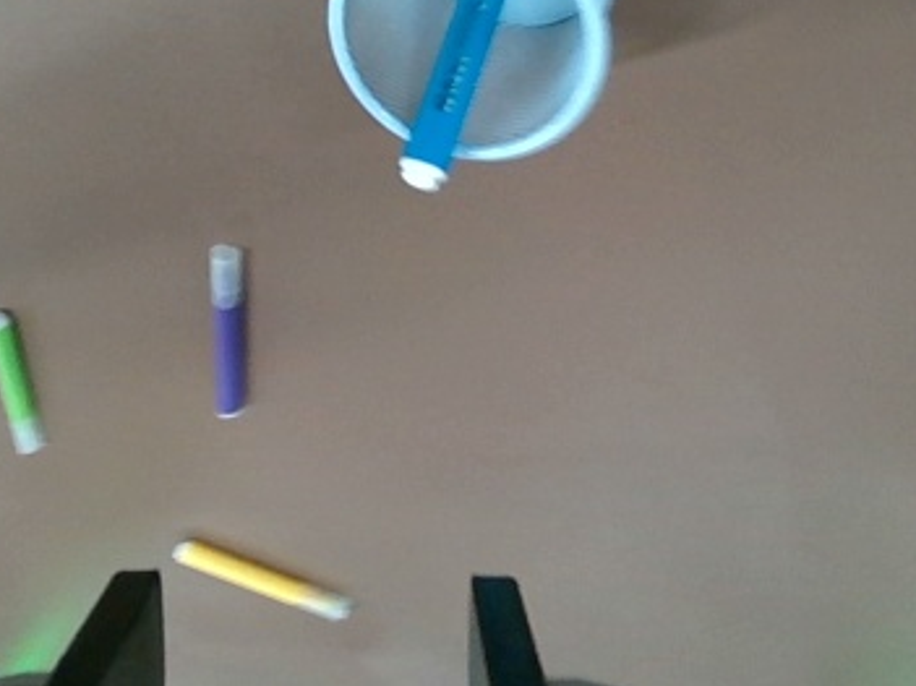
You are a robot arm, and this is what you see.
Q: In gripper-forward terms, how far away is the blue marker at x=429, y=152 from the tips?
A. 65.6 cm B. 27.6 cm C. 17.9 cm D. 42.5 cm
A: C
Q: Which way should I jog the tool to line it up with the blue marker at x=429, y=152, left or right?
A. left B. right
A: B
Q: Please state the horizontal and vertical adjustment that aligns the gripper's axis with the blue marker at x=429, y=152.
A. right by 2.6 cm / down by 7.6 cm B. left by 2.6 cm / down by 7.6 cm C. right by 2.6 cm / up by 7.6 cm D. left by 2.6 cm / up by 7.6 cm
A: C
